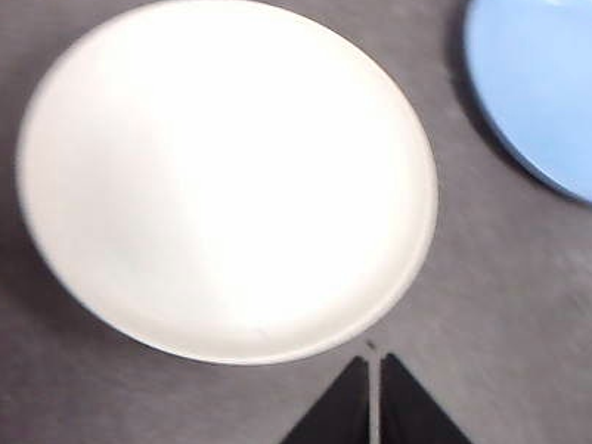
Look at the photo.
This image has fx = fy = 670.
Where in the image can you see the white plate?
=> <226, 177>
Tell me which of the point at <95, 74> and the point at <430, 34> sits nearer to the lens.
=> point at <95, 74>
